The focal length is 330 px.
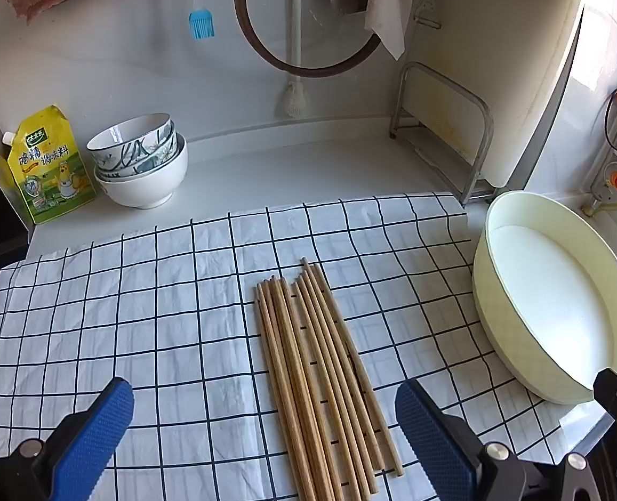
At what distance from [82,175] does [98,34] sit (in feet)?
0.73

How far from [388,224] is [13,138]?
560 mm

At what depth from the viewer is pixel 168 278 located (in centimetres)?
34.1

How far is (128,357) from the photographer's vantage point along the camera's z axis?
275 mm

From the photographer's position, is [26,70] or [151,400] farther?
[26,70]

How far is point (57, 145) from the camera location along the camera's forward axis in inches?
14.48

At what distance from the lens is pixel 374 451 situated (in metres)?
0.23

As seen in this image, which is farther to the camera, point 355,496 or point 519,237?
point 519,237

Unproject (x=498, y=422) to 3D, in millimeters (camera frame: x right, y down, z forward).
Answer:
(197, 161, 252)

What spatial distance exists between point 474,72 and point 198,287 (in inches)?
18.34

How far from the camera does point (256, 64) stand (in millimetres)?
431

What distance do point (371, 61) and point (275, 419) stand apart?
1.738ft

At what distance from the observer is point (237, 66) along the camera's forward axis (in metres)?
0.42

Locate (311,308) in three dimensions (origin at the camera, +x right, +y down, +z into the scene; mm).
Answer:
(4, 58, 325)

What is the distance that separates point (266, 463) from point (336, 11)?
0.57 meters

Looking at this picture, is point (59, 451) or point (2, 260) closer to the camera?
point (59, 451)

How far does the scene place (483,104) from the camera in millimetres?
360

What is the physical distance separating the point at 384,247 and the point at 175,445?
12.35 inches

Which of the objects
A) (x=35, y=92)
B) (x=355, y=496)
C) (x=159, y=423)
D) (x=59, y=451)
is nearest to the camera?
(x=59, y=451)

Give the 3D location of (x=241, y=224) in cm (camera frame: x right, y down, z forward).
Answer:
(-7.9, -3.2, 38.4)

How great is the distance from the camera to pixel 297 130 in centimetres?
53.0

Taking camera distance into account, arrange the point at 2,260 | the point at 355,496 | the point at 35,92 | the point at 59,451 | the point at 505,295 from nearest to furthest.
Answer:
1. the point at 59,451
2. the point at 355,496
3. the point at 505,295
4. the point at 35,92
5. the point at 2,260

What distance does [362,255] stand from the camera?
0.38 metres
